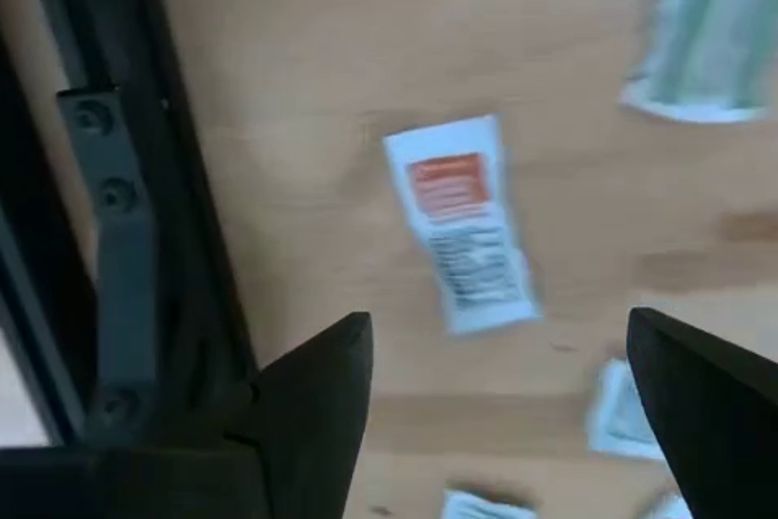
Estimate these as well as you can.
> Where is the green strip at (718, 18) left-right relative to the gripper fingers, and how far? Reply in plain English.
Measured left/right from the fingertips, the green strip at (718, 18) sits 5.3 cm to the right.
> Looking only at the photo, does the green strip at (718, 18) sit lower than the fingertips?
No.
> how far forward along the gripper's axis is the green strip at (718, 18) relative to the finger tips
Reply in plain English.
The fingertips would draw level with the green strip at (718, 18) after a forward move of 3.6 cm.
